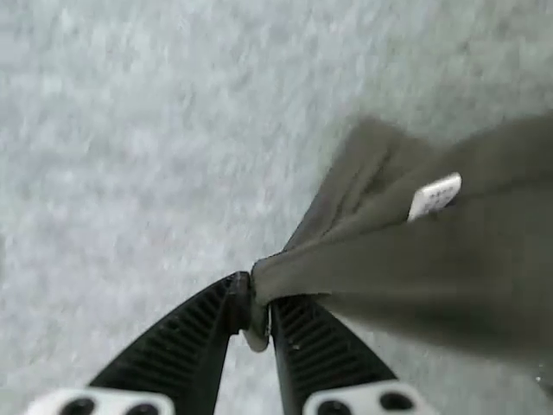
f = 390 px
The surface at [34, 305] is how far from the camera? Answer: 21.0cm.
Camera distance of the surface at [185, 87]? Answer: 17.3cm.
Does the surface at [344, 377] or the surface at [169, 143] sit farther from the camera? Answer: The surface at [169, 143].
